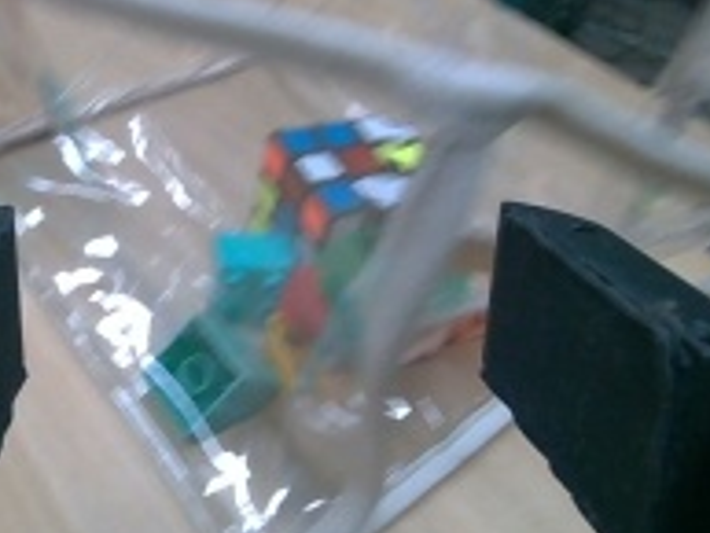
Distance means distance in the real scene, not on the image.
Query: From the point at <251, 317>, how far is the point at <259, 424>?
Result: around 1.7 in
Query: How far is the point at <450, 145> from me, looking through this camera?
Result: around 5.1 in
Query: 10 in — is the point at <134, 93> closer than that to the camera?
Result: no
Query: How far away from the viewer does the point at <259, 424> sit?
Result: around 11.9 in
